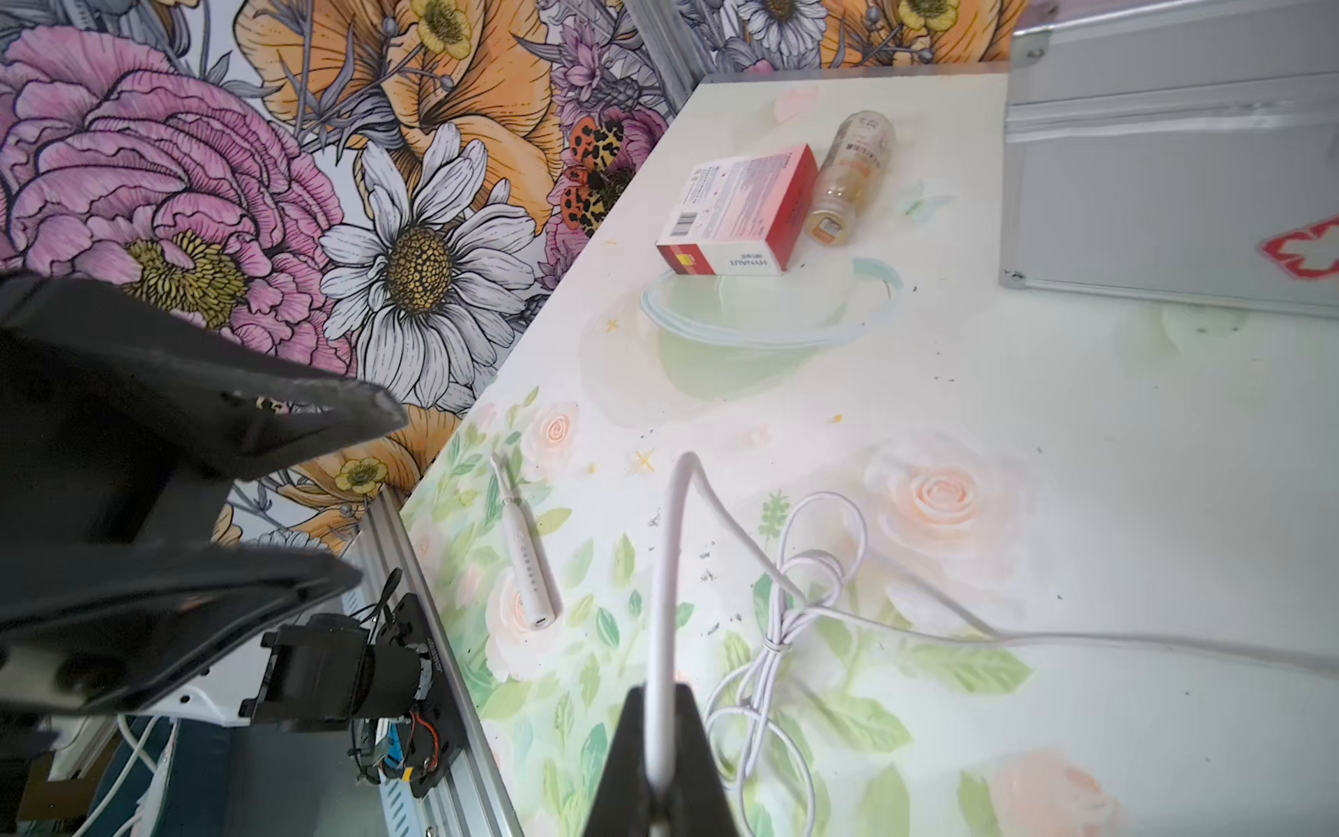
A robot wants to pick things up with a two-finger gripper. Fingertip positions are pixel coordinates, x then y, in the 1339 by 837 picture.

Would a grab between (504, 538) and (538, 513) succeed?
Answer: Yes

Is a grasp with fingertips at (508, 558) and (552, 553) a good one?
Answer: Yes

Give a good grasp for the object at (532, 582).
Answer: [[506, 564], [543, 516]]

